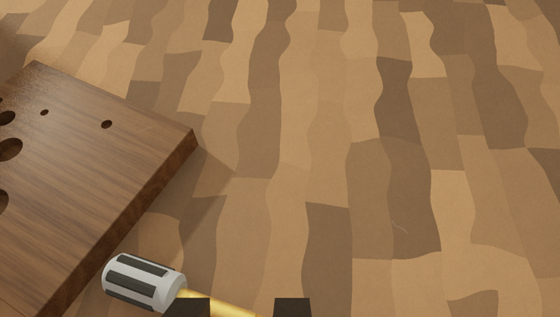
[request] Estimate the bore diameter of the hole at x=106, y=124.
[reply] about 0.008 m
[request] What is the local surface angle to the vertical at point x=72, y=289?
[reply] about 0 degrees
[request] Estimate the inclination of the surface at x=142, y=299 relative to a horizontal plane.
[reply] about 53 degrees
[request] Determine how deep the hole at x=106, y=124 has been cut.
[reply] about 0.004 m
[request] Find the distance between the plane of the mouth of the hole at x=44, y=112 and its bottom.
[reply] about 0.003 m
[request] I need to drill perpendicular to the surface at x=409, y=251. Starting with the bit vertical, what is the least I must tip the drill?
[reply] about 0 degrees
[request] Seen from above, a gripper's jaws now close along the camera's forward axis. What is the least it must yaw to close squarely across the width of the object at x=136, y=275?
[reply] about 19 degrees
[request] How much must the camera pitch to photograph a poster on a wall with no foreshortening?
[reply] about 56 degrees
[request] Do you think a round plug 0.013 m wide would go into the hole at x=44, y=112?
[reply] no
